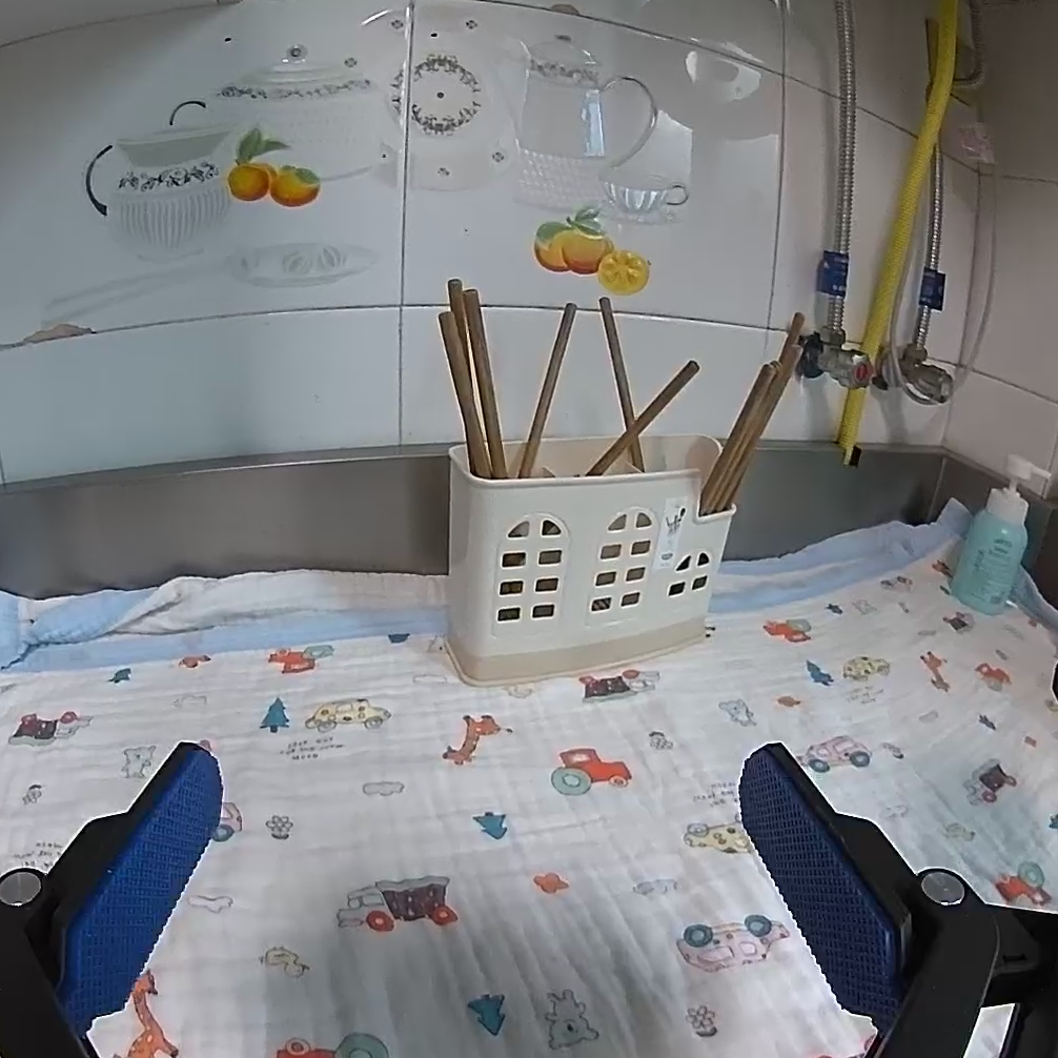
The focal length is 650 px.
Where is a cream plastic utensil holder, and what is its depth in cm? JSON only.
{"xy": [568, 575], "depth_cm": 39.3}
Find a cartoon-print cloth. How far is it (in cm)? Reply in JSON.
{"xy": [486, 964], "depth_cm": 23.9}
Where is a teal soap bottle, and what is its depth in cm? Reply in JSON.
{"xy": [995, 543], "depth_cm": 49.3}
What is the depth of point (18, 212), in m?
0.33
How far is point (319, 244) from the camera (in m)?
0.41
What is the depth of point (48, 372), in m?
0.39
